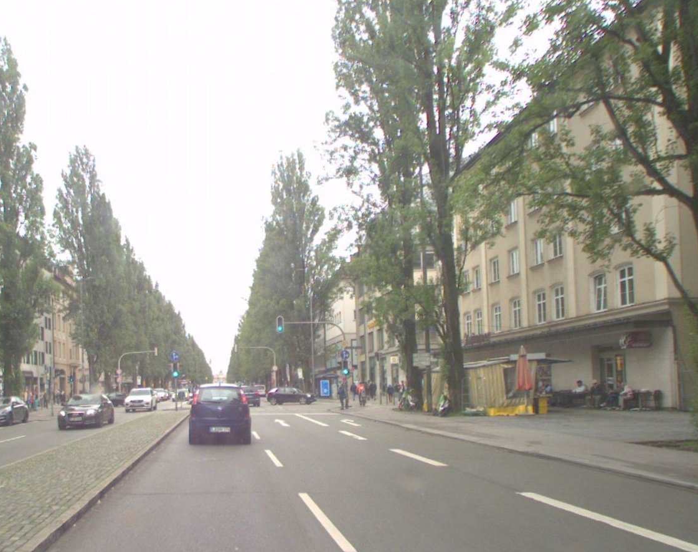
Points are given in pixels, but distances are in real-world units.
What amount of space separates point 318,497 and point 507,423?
15.0 m

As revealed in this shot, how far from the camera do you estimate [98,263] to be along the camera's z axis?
2817 inches

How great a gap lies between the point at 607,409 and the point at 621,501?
20.9 m

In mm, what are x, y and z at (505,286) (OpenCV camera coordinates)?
(8790, 853, 40478)

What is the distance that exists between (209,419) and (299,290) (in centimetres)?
6043

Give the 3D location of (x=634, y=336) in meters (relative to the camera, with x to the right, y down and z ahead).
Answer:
(10.70, 2.60, 27.30)

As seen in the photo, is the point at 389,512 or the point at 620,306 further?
the point at 620,306

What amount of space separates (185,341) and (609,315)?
75.3ft

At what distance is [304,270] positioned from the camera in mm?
76651

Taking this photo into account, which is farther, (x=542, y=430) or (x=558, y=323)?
(x=558, y=323)

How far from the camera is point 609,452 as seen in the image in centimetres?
1380

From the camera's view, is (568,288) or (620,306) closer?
(620,306)

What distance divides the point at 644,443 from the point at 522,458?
11.8ft

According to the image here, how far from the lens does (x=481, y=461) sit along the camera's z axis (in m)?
12.3

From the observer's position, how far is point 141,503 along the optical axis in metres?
6.99

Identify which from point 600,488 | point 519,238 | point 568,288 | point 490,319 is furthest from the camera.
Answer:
point 490,319

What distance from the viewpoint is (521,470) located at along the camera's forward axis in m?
11.0

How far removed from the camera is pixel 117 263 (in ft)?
240

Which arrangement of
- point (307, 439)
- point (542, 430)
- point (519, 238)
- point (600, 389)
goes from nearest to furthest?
point (307, 439) → point (542, 430) → point (600, 389) → point (519, 238)

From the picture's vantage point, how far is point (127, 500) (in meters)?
7.28

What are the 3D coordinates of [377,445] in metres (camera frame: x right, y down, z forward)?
(0.62, 4.17, 15.32)

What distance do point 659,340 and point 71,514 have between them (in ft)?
85.5

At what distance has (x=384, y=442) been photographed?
53.5 feet
